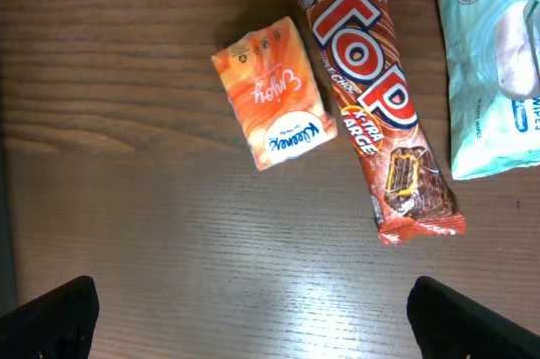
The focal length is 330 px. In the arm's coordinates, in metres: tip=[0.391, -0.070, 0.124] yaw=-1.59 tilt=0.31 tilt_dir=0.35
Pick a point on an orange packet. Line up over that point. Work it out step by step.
Orange packet: pixel (263, 68)
Going straight down, the gripper lands at: (273, 197)
Gap right in the picture: about -0.005 m
Gap up in the picture: about 0.080 m
Picture right, in the arm's axes = (cos(yaw), sin(yaw)) = (cos(-1.59), sin(-1.59)) = (-0.019, -1.000)
Picture up, in the arm's axes = (-sin(yaw), cos(yaw)) = (1.000, -0.019)
Move = gap right * picture right + gap up * picture up = -0.005 * (-0.019, -1.000) + 0.080 * (1.000, -0.019) = (0.080, 0.003) m
Target = tip + move = (0.391, -0.070) + (0.080, 0.003) = (0.471, -0.067) m
Distance to move = sqrt(0.080^2 + 0.003^2) = 0.080 m
Lined up before moving (within 0.02 m)? 0.080 >= 0.02, so no
